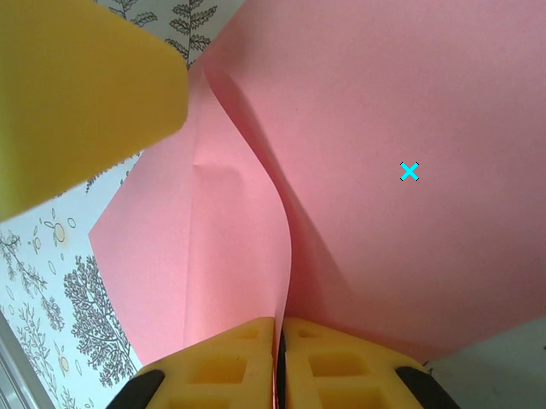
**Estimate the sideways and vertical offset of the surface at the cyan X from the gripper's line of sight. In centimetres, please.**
2.7 centimetres right and 4.8 centimetres up to line up with the surface at the cyan X.

